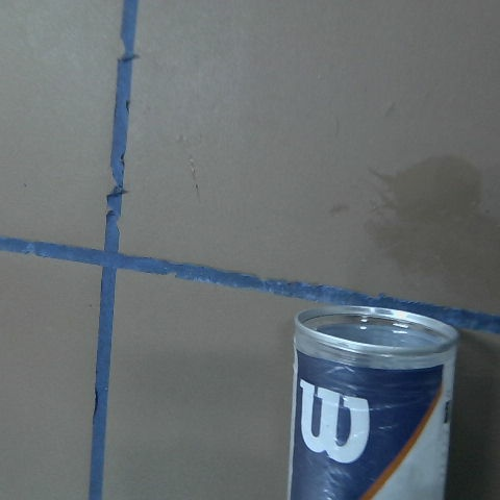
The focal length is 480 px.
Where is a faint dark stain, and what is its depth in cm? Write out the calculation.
Pixel: (432, 226)
Endpoints: (417, 273), (481, 188)
Span in the image = sqrt((481 - 417)^2 + (273 - 188)^2) = 106 px
True span: about 5.5 cm
Distance = focal length * true span / span in the image = 480 * 5.5 / 106 = 24.9 cm
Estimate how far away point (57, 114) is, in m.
0.312
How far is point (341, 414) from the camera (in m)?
0.205
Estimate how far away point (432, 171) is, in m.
0.258
